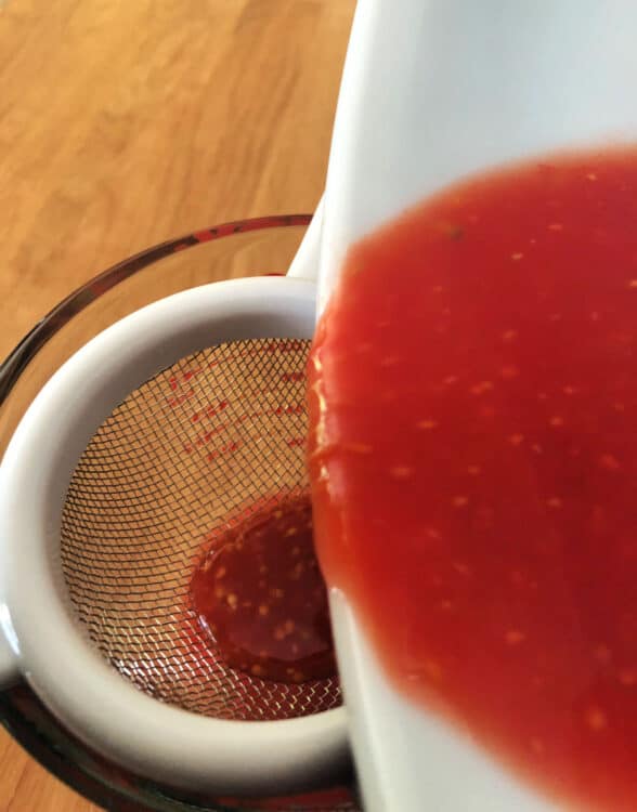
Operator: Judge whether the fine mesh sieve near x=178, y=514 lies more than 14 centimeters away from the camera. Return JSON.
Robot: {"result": true}
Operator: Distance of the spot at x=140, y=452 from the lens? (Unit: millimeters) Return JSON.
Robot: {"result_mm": 232}
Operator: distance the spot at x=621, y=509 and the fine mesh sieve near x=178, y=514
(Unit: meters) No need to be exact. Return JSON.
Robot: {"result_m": 0.09}
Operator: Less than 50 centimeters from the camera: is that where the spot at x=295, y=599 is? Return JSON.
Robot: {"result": true}
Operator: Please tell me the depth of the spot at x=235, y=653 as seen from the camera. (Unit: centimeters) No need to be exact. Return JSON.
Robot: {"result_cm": 22}
